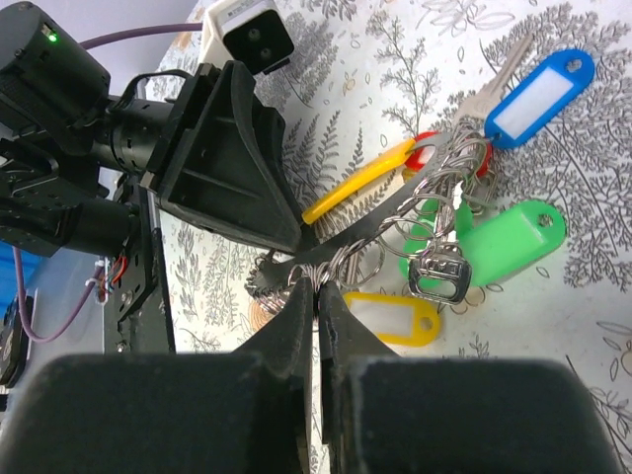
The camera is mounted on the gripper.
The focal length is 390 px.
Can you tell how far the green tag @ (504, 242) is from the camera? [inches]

about 5.6 inches

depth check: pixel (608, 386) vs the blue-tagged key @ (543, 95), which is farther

the blue-tagged key @ (543, 95)

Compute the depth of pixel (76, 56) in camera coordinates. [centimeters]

about 22.3 centimeters

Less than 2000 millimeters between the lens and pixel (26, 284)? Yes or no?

yes

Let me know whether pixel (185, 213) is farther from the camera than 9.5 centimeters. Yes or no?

yes

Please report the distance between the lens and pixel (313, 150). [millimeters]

about 264 millimeters

